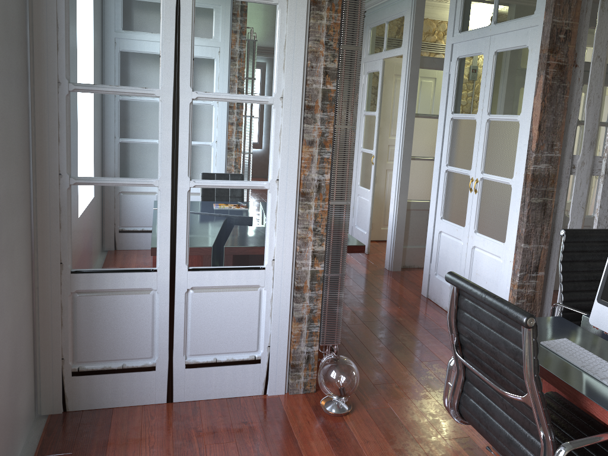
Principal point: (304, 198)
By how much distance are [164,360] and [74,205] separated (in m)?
0.91

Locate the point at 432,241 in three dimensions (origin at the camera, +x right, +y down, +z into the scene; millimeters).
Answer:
(1119, 372, 4577)

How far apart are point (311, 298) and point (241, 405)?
665 millimetres

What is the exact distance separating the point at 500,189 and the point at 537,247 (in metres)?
0.73

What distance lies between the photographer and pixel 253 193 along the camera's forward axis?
2707 mm

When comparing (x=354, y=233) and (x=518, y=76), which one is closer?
(x=518, y=76)

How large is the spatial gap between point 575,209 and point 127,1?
272cm

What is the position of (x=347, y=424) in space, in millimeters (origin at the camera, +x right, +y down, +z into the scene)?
(218, 1145, 2660)

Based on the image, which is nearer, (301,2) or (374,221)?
(301,2)

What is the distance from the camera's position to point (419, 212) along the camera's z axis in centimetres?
551

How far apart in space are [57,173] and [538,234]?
2.60m

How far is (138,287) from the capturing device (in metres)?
2.62

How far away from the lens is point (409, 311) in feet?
14.1

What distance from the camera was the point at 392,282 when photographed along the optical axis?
16.6 ft

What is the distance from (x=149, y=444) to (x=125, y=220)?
1044mm

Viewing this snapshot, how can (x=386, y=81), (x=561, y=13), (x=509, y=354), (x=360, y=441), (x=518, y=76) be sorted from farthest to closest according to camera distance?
(x=386, y=81)
(x=518, y=76)
(x=561, y=13)
(x=360, y=441)
(x=509, y=354)

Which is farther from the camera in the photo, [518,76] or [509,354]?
[518,76]

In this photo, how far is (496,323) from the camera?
1640 mm

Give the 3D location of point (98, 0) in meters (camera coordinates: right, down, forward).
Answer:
(-0.93, -0.89, 2.37)

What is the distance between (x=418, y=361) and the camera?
341 centimetres

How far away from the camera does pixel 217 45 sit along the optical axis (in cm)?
254

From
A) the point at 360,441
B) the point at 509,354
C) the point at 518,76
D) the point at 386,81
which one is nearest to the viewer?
the point at 509,354

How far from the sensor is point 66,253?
8.21 ft
